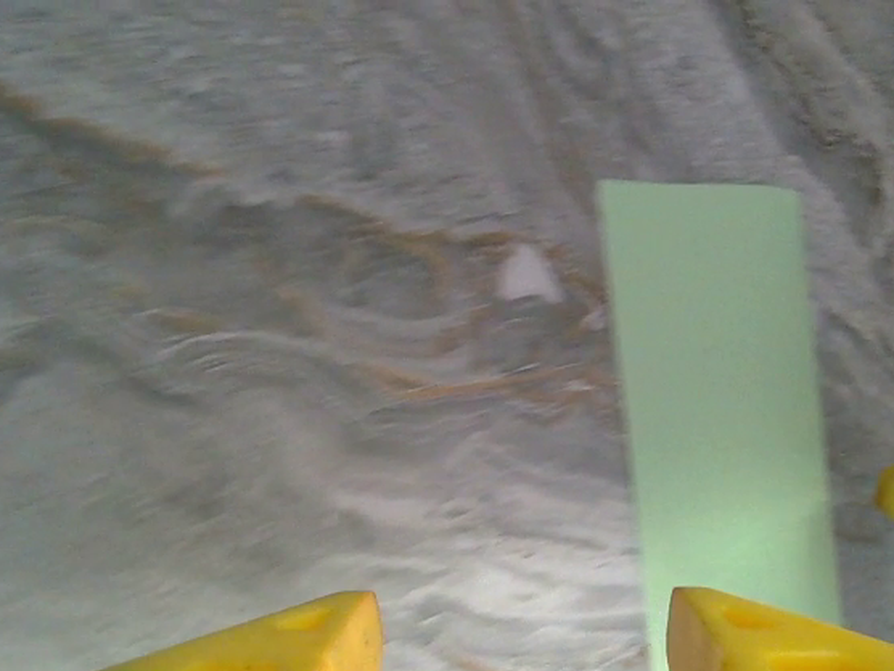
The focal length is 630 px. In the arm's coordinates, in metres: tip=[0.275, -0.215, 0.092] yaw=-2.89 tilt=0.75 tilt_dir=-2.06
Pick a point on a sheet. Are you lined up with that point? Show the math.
Sheet: pixel (714, 370)
Spot straight below the gripper: (357, 548)
Error right in the image: about 0.131 m
Error up in the image: about 0.051 m
Image right, in the arm's axes = (cos(yaw), sin(yaw)) = (cos(-2.89), sin(-2.89)) = (-0.969, -0.249)
Image up, in the arm's axes = (-sin(yaw), cos(yaw)) = (0.249, -0.969)
Move = error right * image right + error up * image up = 0.131 * (-0.969, -0.249) + 0.051 * (0.249, -0.969) = (-0.114, -0.082) m
Target = tip + move = (0.275, -0.215) + (-0.114, -0.082) = (0.161, -0.297) m
Distance to move = sqrt((-0.114)^2 + (-0.082)^2) = 0.140 m
Lined up (within 0.02 m)? 0.140 >= 0.02, so no
